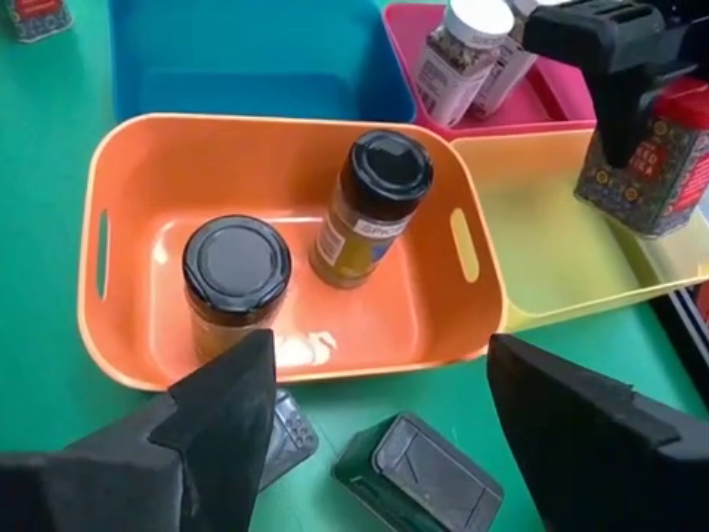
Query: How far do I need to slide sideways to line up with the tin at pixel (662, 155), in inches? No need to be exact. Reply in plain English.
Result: In the left-right direction, the tin is displaced from the claw by 7 inches right.
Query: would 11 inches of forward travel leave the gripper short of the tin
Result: no
